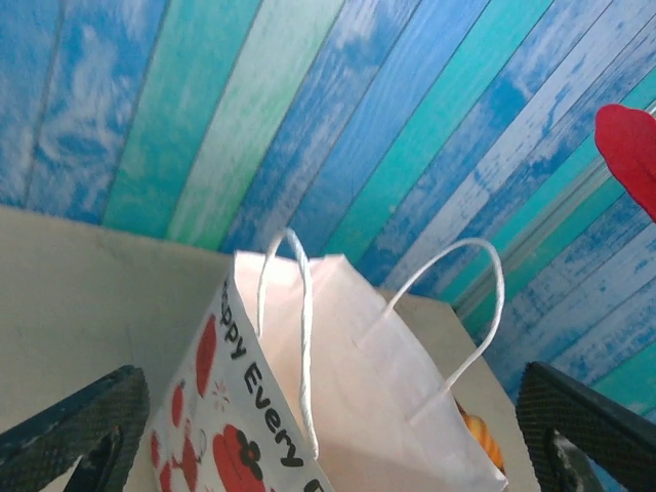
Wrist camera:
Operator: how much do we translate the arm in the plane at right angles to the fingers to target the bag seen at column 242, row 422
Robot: left 54 mm and down 131 mm
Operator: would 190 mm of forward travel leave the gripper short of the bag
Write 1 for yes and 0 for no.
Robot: 0
